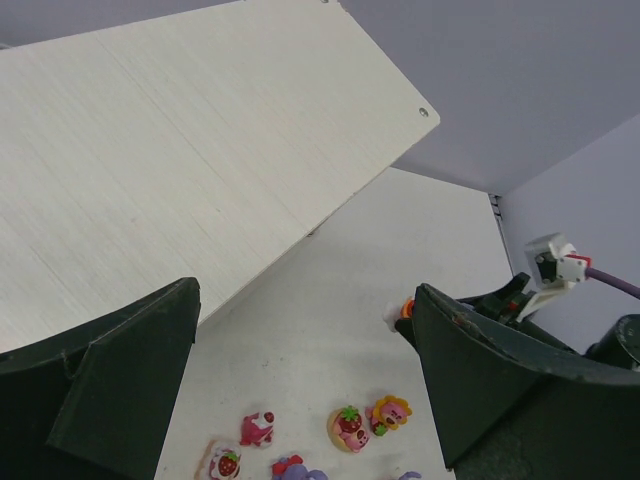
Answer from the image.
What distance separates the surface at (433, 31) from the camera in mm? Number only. 611
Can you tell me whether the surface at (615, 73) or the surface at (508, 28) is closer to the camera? surface at (508, 28)
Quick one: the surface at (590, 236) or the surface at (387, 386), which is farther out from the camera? surface at (590, 236)
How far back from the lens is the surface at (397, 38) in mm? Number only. 619
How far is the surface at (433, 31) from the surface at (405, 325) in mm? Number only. 470
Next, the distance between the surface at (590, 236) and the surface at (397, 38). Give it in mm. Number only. 612
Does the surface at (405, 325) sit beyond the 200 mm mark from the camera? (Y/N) Y
